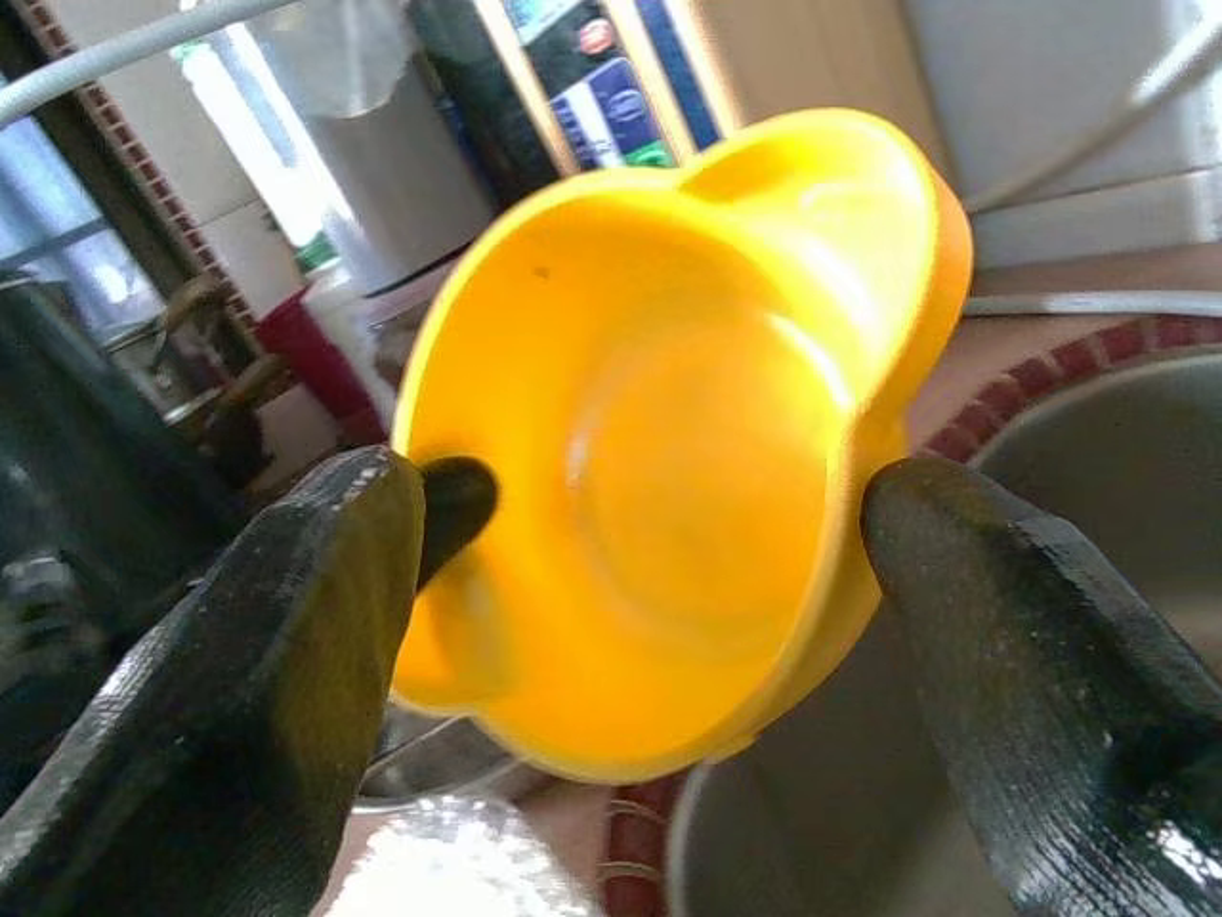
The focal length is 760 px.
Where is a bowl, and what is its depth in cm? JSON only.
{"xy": [688, 480], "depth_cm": 16.9}
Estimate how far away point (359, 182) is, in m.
0.478
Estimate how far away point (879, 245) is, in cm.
11.2
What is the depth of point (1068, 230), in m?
0.398
